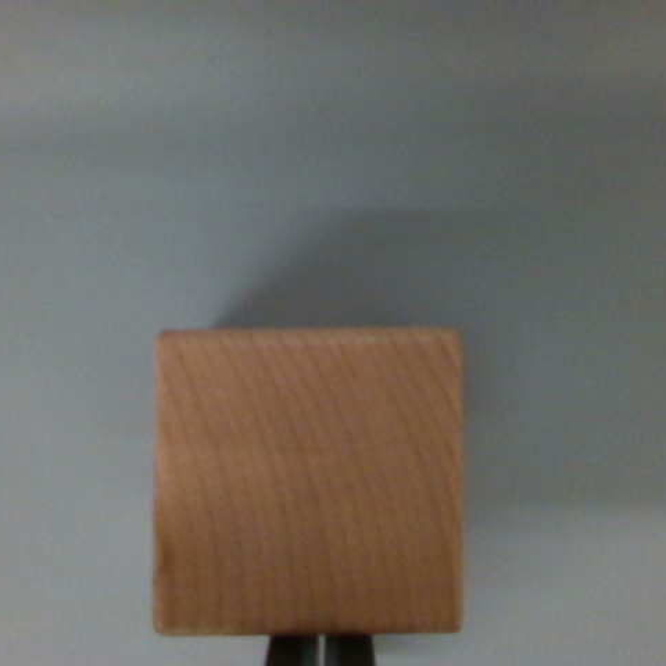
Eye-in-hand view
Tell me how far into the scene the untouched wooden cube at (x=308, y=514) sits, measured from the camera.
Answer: 11.7 centimetres.
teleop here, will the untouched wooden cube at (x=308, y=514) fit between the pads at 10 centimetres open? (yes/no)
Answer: Yes.
